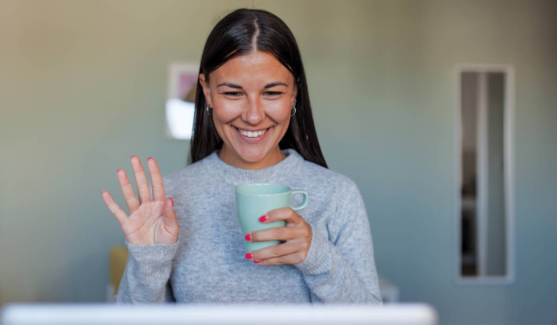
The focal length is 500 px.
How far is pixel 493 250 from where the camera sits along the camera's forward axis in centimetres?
363

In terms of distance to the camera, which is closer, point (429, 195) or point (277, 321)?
point (277, 321)

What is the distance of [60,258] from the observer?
350 cm

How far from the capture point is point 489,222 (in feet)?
11.8

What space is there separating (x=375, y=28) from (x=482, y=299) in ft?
7.02

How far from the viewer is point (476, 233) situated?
3.62 m

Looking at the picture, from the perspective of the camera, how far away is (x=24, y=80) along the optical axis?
3414 mm

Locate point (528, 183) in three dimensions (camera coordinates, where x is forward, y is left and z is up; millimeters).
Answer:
(3660, -1841, -156)

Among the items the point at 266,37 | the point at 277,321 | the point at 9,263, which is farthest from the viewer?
the point at 9,263

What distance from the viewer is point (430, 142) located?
361cm

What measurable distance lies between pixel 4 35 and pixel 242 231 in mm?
3054

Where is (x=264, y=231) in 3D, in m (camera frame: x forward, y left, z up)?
(0.93, 0.03, -0.13)

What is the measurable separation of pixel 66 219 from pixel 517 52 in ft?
11.3

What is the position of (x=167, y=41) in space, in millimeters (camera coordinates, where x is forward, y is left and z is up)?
(3475, 774, 846)

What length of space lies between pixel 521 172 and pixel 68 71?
10.9ft

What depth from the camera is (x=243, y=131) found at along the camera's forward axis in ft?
3.90

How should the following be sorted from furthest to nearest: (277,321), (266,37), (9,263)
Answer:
(9,263) > (266,37) > (277,321)

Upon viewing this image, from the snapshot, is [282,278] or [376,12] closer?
[282,278]

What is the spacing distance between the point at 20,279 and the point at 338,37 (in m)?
2.81

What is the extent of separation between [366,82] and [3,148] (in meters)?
2.57

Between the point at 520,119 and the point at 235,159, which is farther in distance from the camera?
the point at 520,119

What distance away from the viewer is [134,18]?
3455mm

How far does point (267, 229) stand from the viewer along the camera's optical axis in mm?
928
